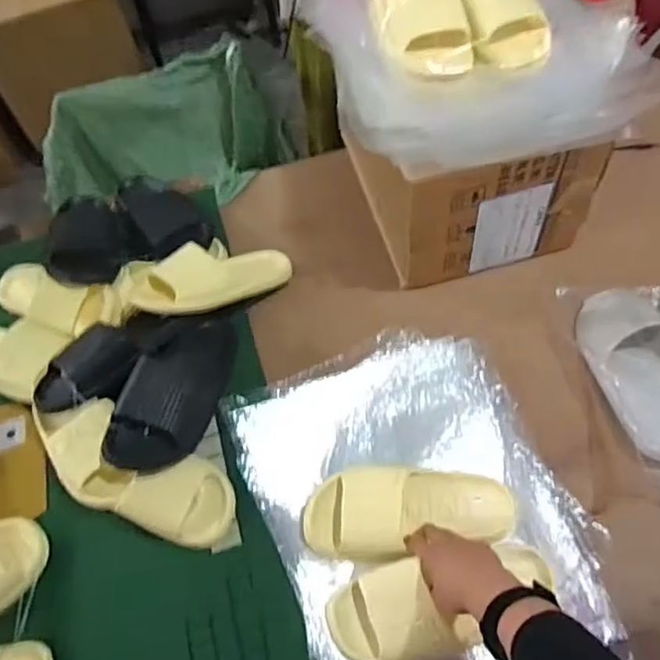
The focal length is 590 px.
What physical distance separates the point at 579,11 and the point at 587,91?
6.65 inches

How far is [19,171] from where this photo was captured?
6.461ft

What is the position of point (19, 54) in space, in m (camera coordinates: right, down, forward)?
(-0.878, -0.781, 1.690)

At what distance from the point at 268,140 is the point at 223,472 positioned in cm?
82.7

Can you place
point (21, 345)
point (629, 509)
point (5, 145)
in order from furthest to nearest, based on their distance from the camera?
point (5, 145)
point (21, 345)
point (629, 509)

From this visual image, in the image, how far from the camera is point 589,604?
2.107 ft

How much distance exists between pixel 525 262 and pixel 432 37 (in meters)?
0.350

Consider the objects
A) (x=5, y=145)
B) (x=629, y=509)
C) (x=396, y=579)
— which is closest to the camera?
(x=396, y=579)

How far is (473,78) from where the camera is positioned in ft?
2.506

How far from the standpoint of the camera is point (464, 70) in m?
0.766

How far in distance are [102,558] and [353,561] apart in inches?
12.18

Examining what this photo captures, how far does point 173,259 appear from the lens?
810 mm

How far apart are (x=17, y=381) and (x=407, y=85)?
25.18 inches

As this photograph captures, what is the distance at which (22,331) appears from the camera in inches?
32.70

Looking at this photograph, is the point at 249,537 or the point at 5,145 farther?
the point at 5,145

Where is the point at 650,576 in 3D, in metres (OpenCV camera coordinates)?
(0.369, 0.284, 0.665)

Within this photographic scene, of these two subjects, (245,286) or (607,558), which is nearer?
(607,558)

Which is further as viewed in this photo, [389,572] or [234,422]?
[234,422]

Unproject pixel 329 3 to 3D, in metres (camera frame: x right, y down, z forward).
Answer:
(0.001, -0.484, 0.871)

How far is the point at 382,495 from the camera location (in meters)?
0.687

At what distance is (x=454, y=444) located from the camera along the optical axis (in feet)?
2.485

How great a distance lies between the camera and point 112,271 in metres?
0.936

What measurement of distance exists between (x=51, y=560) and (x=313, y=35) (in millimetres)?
794
